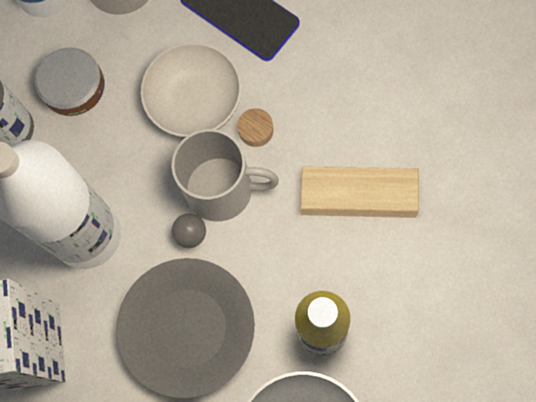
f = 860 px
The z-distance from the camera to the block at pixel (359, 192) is 1044 mm.
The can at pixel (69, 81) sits 1104 mm from the camera.
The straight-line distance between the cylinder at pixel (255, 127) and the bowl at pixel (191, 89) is 106 mm.
